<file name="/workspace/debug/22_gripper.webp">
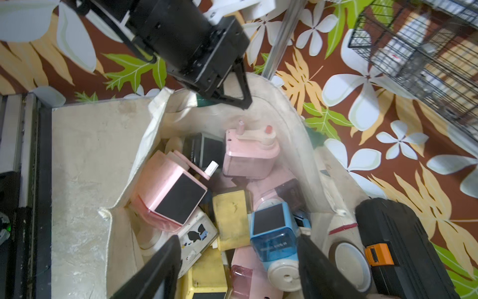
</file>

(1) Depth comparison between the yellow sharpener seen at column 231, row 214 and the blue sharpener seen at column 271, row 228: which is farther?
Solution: The yellow sharpener.
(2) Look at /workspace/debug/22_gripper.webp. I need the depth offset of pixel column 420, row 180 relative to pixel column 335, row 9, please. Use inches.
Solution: About -2.6 in.
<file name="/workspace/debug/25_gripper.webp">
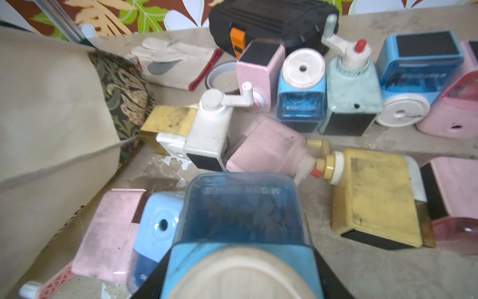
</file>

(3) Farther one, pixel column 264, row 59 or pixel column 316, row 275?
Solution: Pixel column 264, row 59.
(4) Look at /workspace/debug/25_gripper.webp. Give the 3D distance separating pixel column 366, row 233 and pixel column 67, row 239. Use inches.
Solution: About 13.8 in.
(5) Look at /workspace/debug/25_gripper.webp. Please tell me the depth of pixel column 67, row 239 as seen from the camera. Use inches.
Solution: About 8.8 in.
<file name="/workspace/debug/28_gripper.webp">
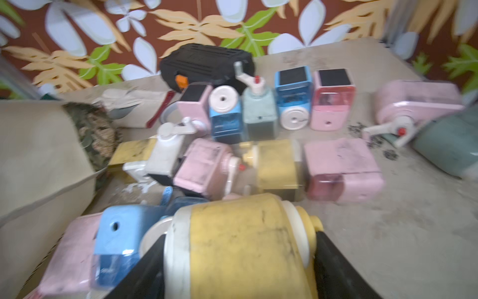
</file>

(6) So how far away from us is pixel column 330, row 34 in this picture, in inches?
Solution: About 19.1 in.
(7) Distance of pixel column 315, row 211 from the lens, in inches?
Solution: About 8.9 in.
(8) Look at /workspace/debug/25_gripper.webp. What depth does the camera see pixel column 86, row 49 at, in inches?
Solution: About 7.5 in.
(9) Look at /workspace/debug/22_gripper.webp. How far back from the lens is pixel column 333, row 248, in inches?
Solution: About 14.8 in.
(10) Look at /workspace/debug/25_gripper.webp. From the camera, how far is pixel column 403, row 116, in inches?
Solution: About 7.9 in.
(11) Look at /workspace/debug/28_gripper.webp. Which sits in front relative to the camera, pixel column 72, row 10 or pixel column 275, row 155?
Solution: Pixel column 275, row 155.
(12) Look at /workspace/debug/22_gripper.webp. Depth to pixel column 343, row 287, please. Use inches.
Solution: About 2.4 in.
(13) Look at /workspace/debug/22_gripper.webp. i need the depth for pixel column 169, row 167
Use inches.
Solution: About 7.4 in.
